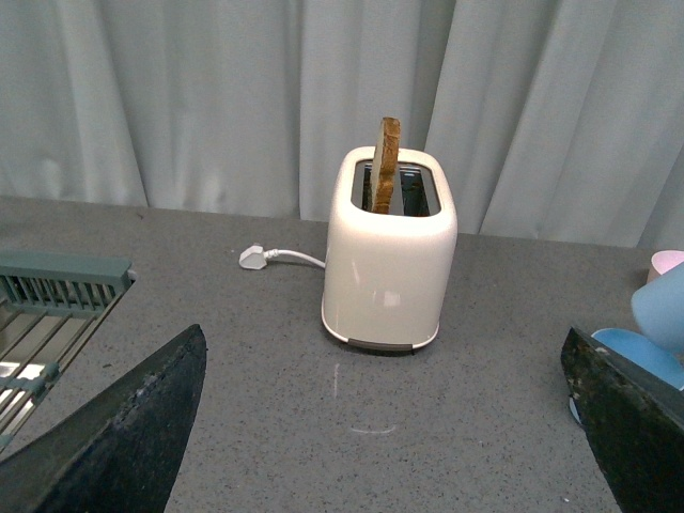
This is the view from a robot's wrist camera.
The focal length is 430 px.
Of the two, the surface at column 372, row 135 and the surface at column 608, row 341, the one nearest the camera is the surface at column 608, row 341.
The depth of the surface at column 417, row 408 is 0.421 m.
The distance of the surface at column 310, row 470 from the surface at column 386, row 51 is about 0.522 m.
From the lens, the surface at column 462, row 164 is about 0.657 m away.
Looking through the camera, the surface at column 310, row 470 is about 0.362 m away.
